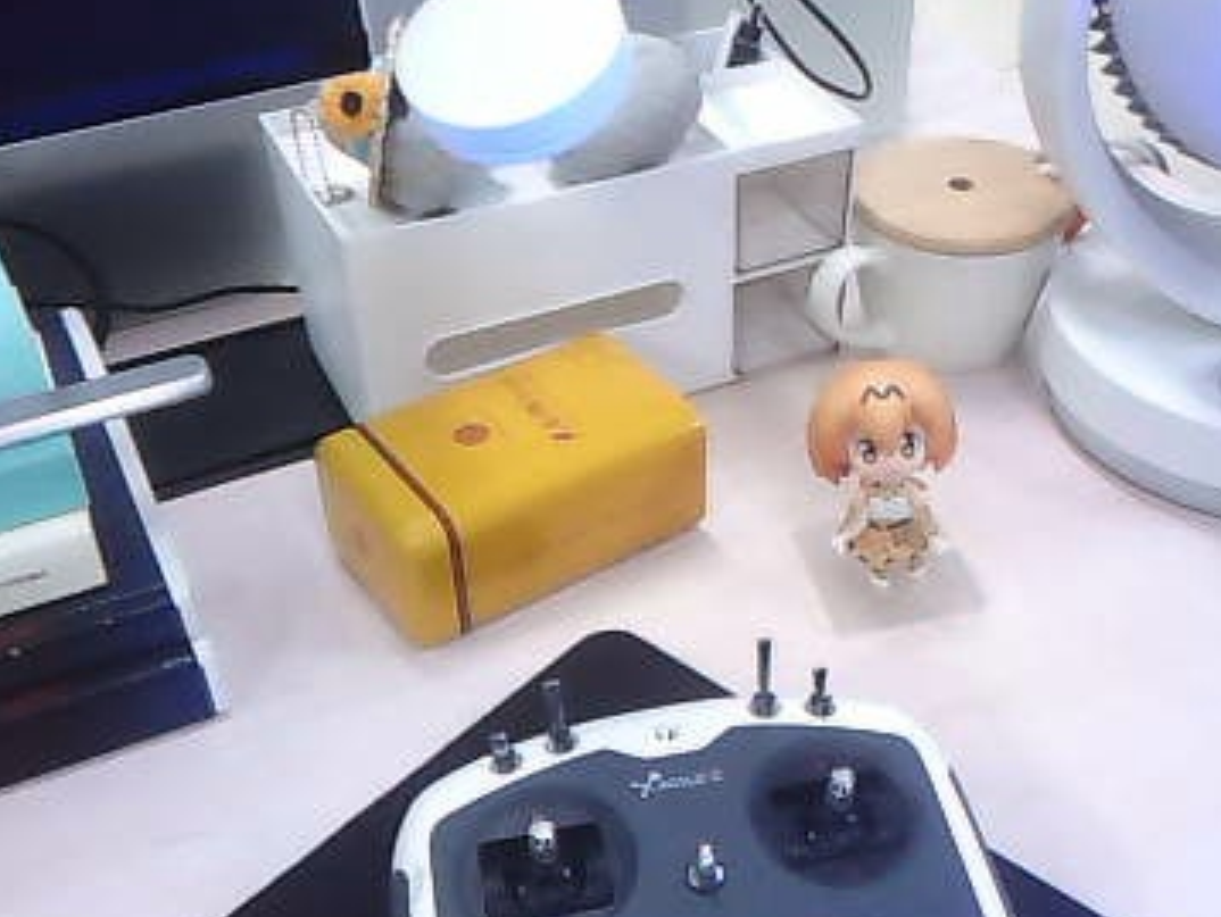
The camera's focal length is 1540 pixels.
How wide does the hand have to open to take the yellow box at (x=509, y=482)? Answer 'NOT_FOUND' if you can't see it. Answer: 92 mm
